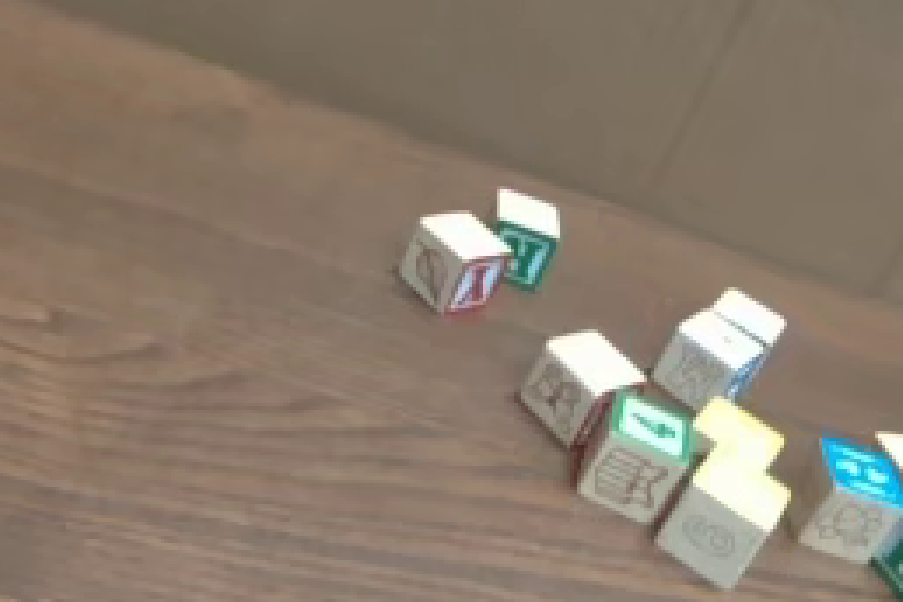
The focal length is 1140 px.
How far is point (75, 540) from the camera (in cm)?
31.2
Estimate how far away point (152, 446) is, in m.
0.35
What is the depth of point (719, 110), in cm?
62.2
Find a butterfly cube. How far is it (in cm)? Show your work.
Pixel: (453, 257)
Edges: (420, 228), (487, 295)
Size in the image = √((487 - 420)² + (295 - 228)²) = 95 px
Physical size ≈ 4.0 cm
Depth = focal length × physical size / size in the image = 1140 × 4.0 / 95 = 48.0 cm
